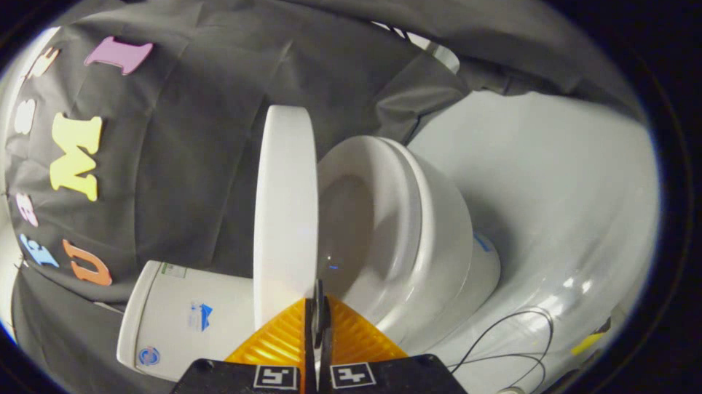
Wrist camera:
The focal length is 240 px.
Estimate how far from the lens the tank at <181, 318> is.
330 millimeters

What's the depth to the spot at <186, 302>?
376 millimeters

the camera and the spot at <155, 211> more than 400 millimeters apart? (Y/N)
Y

At what distance from the camera does the spot at <199, 213> appear?
855 millimeters

I need to know which of the spot at <141, 336> and the spot at <351, 347> is farther from the camera.
the spot at <141, 336>

Quick one: depth of the spot at <202, 54>?
554 millimeters

